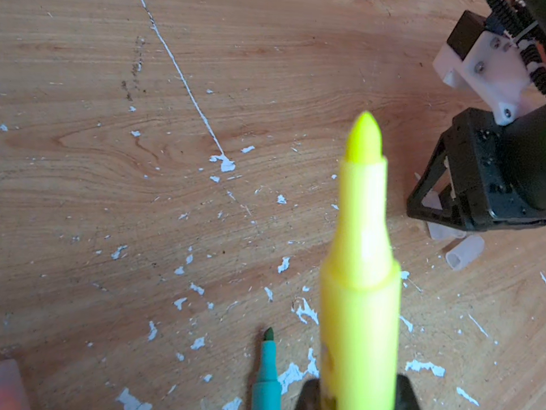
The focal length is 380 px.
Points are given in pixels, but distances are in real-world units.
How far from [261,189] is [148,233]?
0.075m

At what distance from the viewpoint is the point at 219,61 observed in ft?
1.021

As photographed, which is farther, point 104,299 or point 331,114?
point 331,114

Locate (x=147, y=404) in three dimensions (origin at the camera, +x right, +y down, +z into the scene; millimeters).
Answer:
(-56, 87, 199)

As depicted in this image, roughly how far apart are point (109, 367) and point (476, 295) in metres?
0.251

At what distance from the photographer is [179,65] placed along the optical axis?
29.7 centimetres

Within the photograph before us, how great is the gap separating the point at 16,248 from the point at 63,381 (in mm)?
66

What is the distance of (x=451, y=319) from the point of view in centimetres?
26.8

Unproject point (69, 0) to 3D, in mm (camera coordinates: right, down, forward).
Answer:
(-138, -136, 294)

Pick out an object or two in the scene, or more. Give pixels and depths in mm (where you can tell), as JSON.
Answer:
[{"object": "table", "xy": [31, 30], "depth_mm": 273}, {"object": "yellow pen", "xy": [361, 267]}]

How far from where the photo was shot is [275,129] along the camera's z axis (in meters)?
0.298

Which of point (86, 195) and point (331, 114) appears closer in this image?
point (86, 195)

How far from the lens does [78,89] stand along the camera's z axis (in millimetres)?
264

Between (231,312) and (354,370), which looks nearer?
(354,370)

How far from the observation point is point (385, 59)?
0.388 m

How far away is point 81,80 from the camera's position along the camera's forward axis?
26.7cm

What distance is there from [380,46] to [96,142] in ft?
0.960

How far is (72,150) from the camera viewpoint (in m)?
0.245
